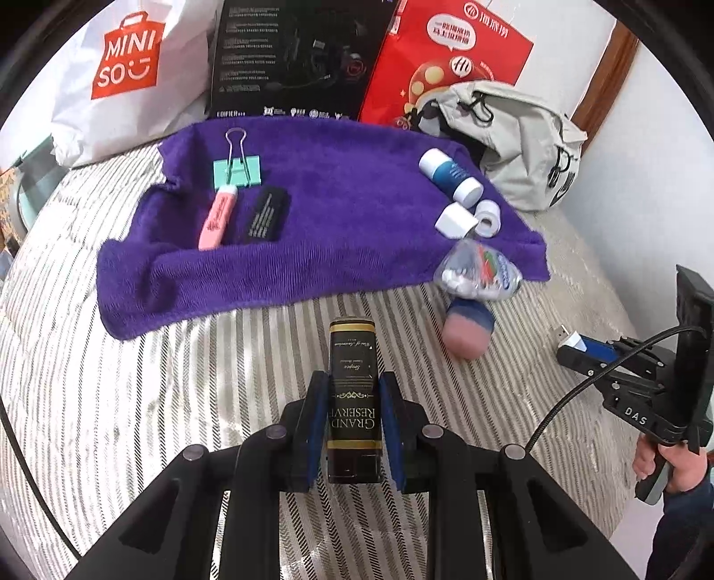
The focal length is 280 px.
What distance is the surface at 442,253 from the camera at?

About 7.1 in.

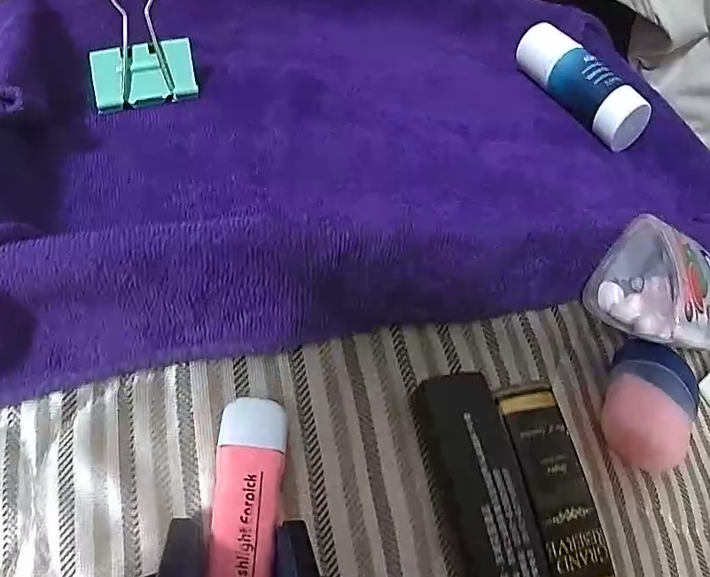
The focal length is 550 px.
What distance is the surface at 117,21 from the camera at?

About 9.1 in.

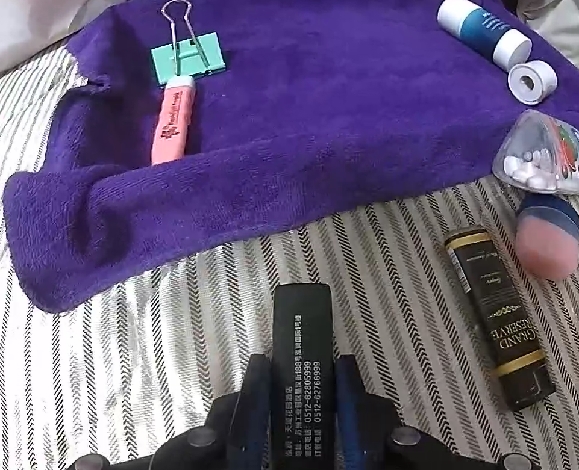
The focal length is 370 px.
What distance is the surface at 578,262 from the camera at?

About 5.9 in.

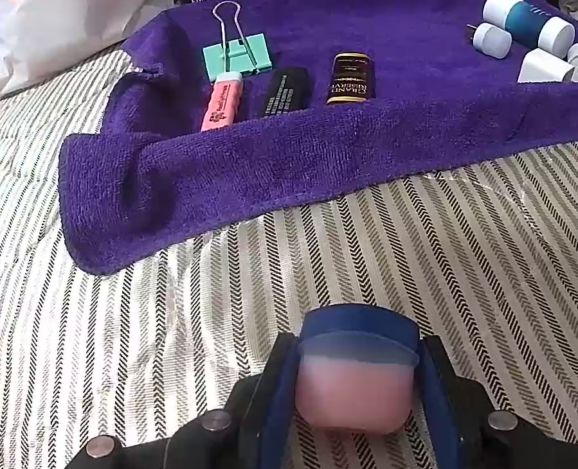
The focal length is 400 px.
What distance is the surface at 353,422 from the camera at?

About 3.9 in.

